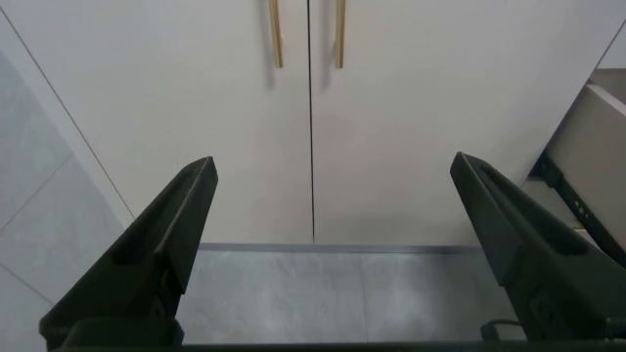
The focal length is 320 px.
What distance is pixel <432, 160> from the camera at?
approx. 53.8 centimetres

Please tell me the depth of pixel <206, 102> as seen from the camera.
approx. 45.7 centimetres

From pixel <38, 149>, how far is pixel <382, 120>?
approx. 51.2 centimetres

